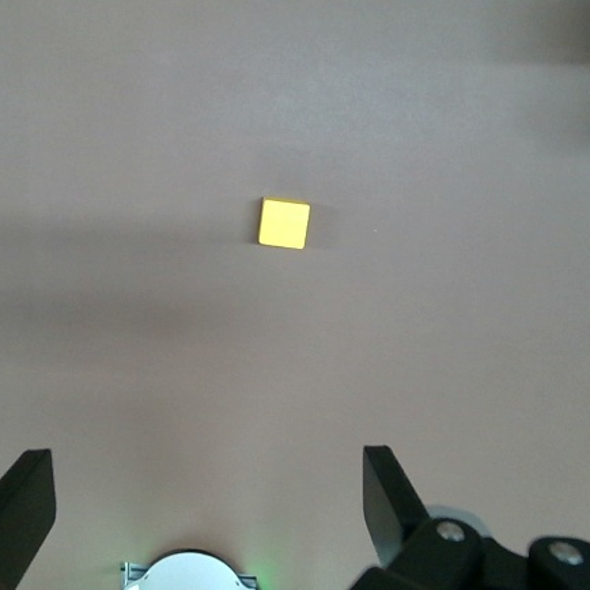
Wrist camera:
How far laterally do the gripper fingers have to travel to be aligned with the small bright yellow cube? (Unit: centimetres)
6 right
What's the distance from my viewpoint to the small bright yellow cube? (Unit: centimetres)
58
